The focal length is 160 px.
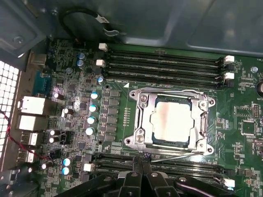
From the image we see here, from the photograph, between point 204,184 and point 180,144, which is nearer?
point 204,184

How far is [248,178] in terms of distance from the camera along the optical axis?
7.23 inches

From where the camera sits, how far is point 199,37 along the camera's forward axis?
179 mm

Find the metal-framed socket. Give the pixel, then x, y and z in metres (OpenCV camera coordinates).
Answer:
(139, 99), at (0.011, -0.002, 0.192)

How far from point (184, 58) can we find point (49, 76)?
6.64 inches

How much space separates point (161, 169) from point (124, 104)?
84mm

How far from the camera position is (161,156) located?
0.186m

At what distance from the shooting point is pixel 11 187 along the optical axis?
16.3 centimetres

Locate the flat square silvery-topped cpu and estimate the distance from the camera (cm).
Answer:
(171,121), 18.5 cm

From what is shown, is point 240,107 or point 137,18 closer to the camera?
point 137,18

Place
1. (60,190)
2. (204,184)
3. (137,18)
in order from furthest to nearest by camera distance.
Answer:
(60,190) > (137,18) > (204,184)

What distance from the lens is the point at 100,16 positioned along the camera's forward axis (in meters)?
0.163

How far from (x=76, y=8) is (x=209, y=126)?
190mm

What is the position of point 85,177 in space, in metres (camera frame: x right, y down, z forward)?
(-0.047, 0.080, 0.169)

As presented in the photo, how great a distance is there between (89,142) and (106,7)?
14.4 centimetres

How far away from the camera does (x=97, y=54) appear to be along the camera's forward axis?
0.188m

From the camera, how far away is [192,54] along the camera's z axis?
204mm

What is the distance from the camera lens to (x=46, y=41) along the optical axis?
20.3 centimetres

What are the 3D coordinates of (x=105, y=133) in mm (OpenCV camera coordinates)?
(-30, 38, 190)
